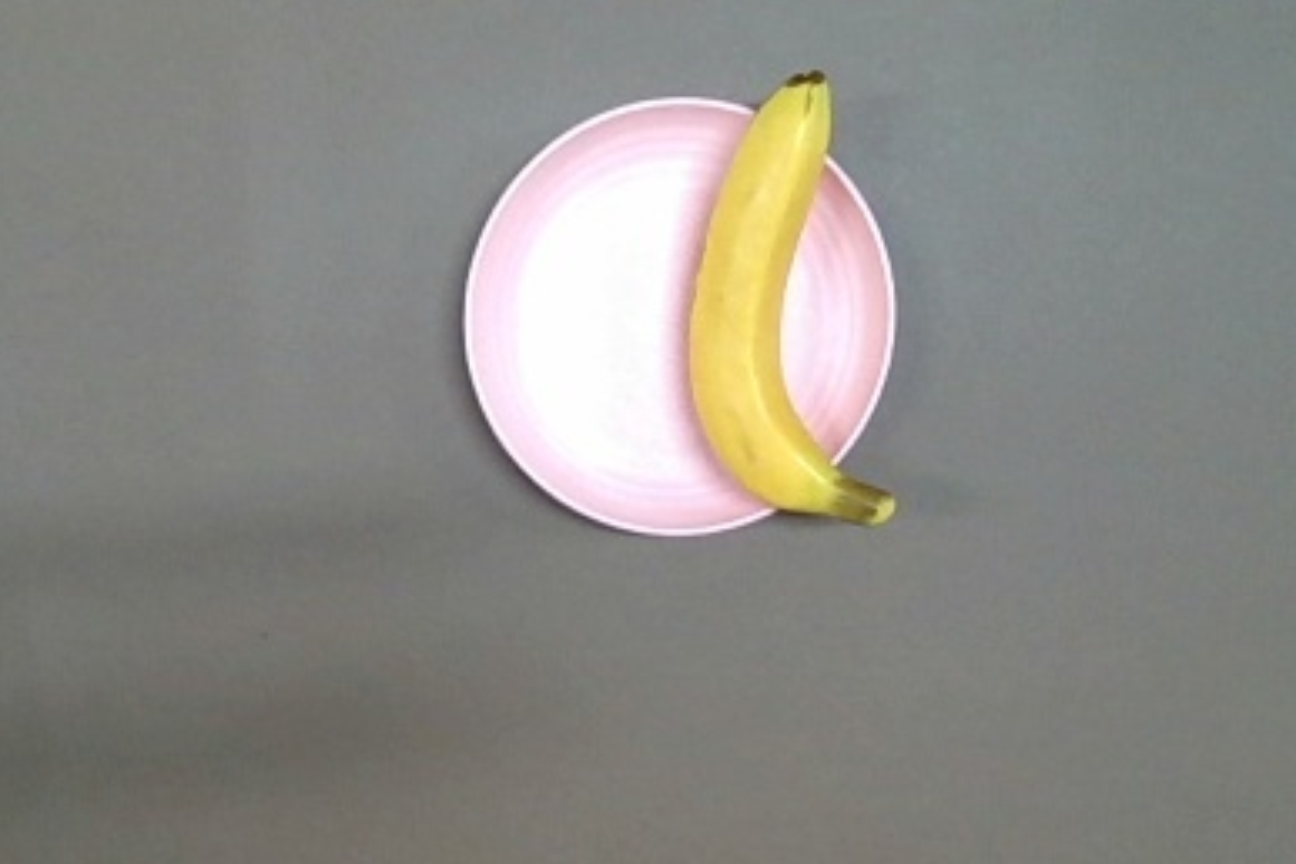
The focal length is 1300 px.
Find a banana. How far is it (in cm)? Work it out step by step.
Pixel: (761, 440)
Opposite edges: (744, 137), (804, 510)
Span in the image = √((804 - 744)² + (510 - 137)²) = 378 px
Physical span ≈ 16.5 cm
Distance = focal length × physical span / span in the image = 1300 × 16.5 / 378 = 56.7 cm
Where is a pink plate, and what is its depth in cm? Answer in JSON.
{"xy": [581, 276], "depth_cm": 60.1}
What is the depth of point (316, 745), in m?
0.642
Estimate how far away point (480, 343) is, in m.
0.595
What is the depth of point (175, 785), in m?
0.644
